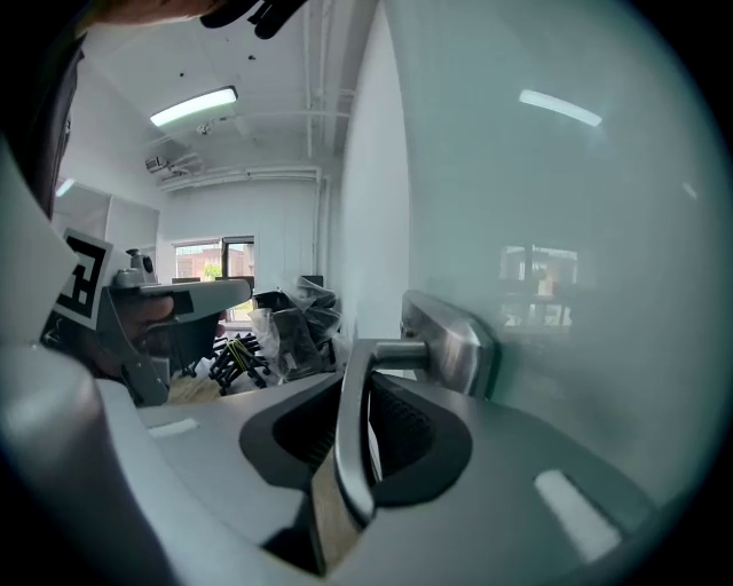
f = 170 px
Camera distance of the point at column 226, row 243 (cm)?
About 277.7cm from the camera.
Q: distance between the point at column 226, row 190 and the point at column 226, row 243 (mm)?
I get 1095mm.
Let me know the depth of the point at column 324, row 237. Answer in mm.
It's about 3006mm away.
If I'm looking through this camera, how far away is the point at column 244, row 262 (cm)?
Looks like 290.5cm.
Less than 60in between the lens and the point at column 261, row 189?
no
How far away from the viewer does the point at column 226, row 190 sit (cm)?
Maybe 263.1cm.
